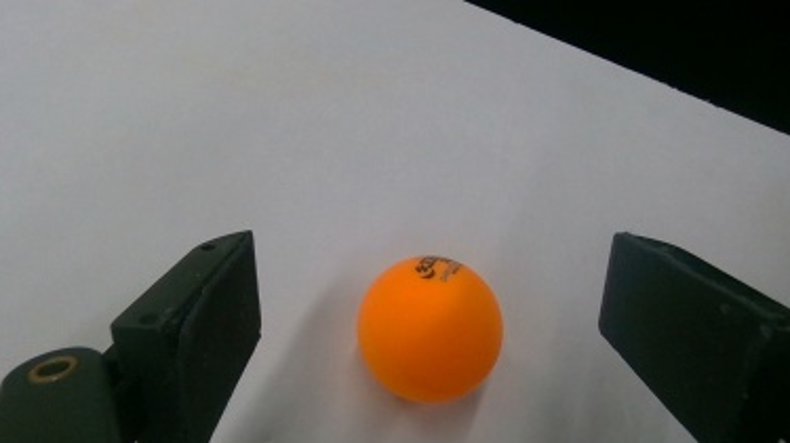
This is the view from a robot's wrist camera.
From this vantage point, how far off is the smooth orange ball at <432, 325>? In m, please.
0.112 metres

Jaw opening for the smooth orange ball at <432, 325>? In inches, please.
1.5 inches

